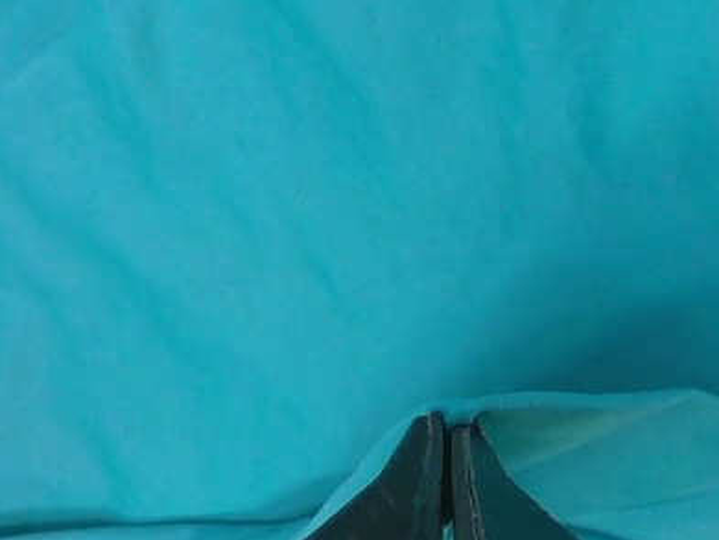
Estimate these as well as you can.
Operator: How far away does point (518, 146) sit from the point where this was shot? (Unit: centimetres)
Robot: 21.9 centimetres
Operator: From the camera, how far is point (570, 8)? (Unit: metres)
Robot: 0.205 metres
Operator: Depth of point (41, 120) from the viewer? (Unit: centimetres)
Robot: 30.5 centimetres
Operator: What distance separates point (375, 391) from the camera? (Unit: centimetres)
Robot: 25.9 centimetres
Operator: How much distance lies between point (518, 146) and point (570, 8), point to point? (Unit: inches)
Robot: 1.6 inches
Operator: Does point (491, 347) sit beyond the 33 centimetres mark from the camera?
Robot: No
